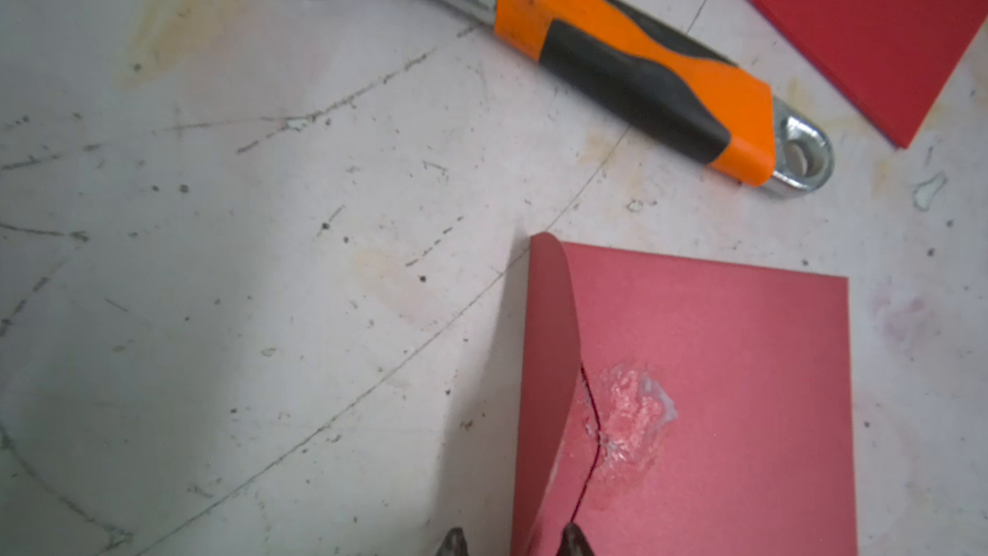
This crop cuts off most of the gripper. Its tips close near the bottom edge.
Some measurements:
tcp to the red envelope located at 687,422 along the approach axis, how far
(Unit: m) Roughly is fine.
Around 0.03m.

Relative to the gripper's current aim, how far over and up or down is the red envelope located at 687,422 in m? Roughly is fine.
Right 0.05m, up 0.01m.

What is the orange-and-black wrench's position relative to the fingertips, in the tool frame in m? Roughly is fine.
Right 0.04m, up 0.10m, forward 0.07m.

